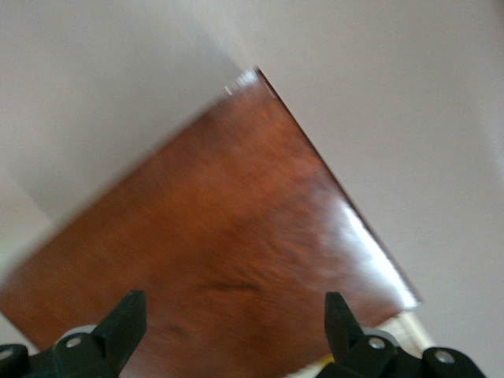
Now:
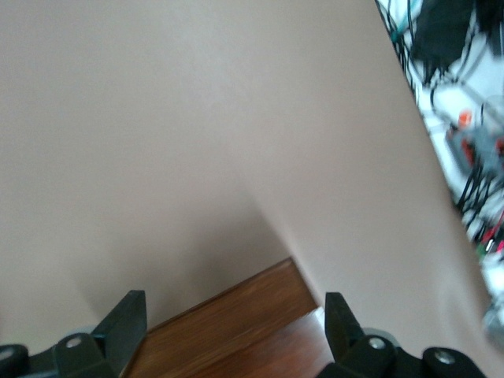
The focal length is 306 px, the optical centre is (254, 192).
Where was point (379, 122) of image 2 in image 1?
out of view
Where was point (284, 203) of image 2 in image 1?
[237, 21]
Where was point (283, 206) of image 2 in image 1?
[237, 26]
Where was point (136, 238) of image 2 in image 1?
[60, 102]
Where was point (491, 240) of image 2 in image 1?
out of view
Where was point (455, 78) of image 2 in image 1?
out of view
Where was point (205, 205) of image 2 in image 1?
[133, 42]
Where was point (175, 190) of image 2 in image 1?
[92, 28]
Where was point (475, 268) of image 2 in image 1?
out of view
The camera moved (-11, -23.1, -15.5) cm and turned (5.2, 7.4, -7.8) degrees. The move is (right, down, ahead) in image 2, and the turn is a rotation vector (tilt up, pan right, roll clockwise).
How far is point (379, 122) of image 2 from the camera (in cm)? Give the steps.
In image 1: out of view, so can't triangulate
Depth ≈ 59.7 cm
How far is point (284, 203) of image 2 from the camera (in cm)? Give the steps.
In image 1: (237, 21)
Lens distortion: small
With the camera's turn undone = (237, 21) rotated by (-5.2, -7.4, 7.8) degrees = (220, 51)
Shift in y = 51 − 203 = -152 px
Pixels from centre = 51 − 192 = -141 px
Depth = (focal length × move down − pixels from centre × move ahead) / shift = (306 × (-23.1) − (-141) × (-15.5)) / (-152) = (-7068.6 − 2185.5) / (-152) = -9254.1 / (-152) = 60.9 cm
